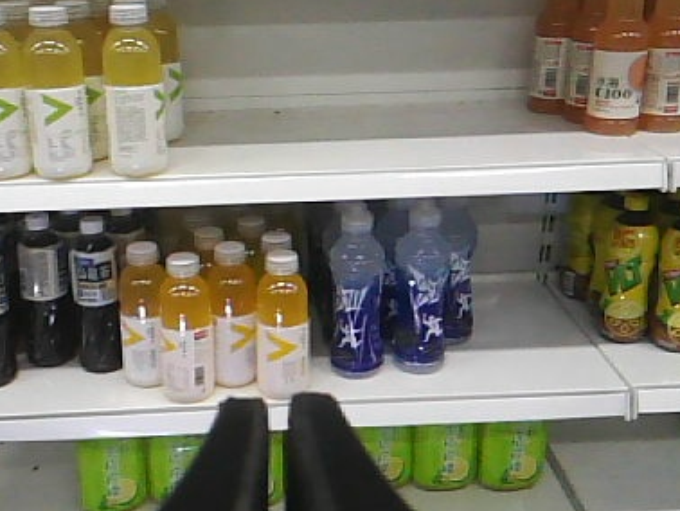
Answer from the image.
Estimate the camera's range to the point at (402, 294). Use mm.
1173

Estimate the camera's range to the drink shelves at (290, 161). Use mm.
1062

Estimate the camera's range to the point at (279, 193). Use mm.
1006

